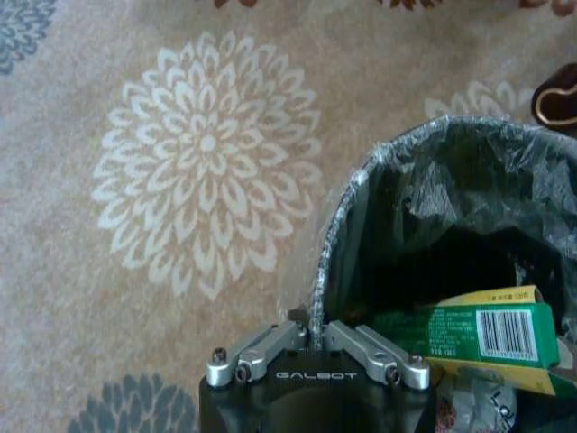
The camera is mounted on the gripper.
[INFO] point (226,112) depth beyond point (283,257): 11 centimetres
[INFO] camera depth of point (22,342): 54 centimetres
[INFO] point (76,41) distance to camera: 76 centimetres
[INFO] point (67,356) distance from lens: 53 centimetres
[INFO] point (83,188) range from camera: 63 centimetres
